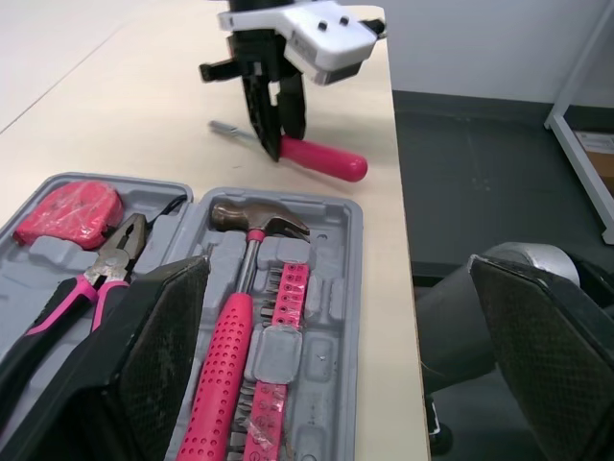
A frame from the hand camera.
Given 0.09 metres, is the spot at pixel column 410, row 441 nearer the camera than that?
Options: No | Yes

No

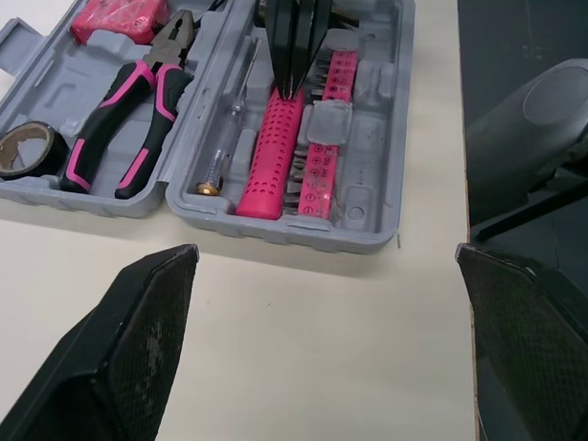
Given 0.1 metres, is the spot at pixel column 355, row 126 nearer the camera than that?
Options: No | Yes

No

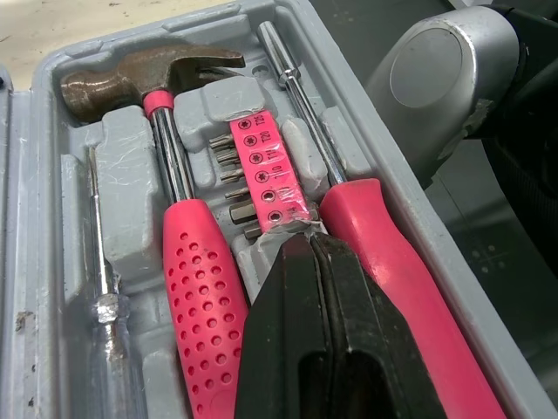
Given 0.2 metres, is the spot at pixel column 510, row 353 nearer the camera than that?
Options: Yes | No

Yes

